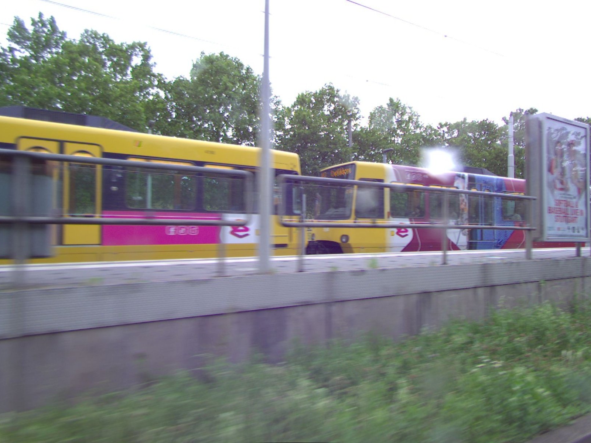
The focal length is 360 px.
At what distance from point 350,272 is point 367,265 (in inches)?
10.9

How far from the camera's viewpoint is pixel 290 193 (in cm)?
337

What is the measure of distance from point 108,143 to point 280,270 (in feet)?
20.0

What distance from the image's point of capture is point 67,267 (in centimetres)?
370

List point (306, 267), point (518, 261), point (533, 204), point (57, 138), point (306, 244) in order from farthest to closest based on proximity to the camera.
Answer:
1. point (306, 244)
2. point (57, 138)
3. point (533, 204)
4. point (518, 261)
5. point (306, 267)

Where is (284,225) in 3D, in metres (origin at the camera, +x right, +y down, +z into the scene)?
(-0.11, 0.04, 3.39)

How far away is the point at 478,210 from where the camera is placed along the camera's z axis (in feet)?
44.1

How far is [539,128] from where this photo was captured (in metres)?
5.43

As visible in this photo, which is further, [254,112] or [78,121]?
[78,121]

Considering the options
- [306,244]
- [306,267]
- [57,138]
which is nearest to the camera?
[306,267]

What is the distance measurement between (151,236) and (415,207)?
8.31 meters

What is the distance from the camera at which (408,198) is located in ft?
49.5

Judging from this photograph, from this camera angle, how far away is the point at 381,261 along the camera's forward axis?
4.44 meters

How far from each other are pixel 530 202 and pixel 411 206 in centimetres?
983

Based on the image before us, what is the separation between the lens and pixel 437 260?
463 centimetres

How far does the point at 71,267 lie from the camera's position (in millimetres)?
3759

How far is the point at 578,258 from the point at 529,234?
43.8 inches

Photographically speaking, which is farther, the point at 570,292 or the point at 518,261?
the point at 570,292

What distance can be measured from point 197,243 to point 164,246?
2.35 ft

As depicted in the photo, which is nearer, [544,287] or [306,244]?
[544,287]

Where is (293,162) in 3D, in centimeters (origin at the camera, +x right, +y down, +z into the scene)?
(-7, -156, 1001)

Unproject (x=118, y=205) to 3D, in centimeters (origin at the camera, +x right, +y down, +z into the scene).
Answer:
(-377, -33, 778)

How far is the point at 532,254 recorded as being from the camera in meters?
6.08
